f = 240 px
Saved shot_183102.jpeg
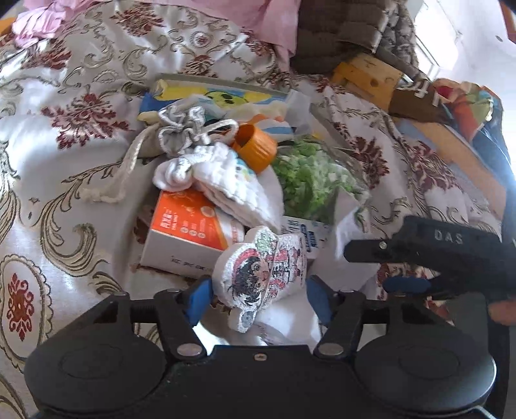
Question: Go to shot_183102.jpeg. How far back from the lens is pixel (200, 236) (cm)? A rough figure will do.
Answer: 17 cm.

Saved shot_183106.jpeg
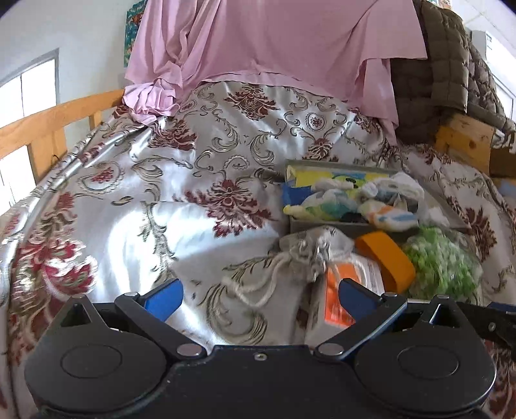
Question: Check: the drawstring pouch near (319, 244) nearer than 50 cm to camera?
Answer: Yes.

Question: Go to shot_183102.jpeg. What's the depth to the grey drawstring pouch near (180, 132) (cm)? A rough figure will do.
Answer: 19 cm.

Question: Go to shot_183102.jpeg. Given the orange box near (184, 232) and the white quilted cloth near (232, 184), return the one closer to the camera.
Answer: The orange box.

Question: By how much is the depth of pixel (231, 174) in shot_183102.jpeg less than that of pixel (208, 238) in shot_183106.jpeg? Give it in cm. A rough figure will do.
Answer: 9 cm.

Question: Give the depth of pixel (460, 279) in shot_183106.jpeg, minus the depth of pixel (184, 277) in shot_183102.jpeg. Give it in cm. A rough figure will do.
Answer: 5 cm.

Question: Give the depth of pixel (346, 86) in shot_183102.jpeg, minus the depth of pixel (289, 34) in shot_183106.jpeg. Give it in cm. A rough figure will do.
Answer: -12 cm.

